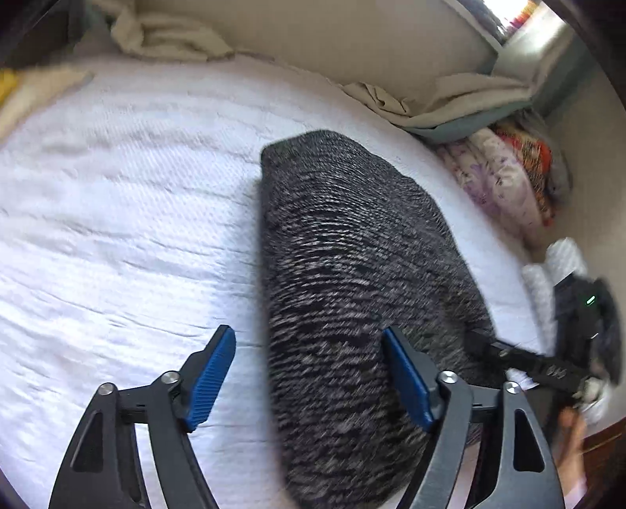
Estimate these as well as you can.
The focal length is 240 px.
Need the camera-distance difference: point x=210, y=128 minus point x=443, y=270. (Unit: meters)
0.092 meters.

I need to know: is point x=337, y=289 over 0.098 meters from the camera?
Yes.

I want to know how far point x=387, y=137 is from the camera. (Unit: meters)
0.508 meters.

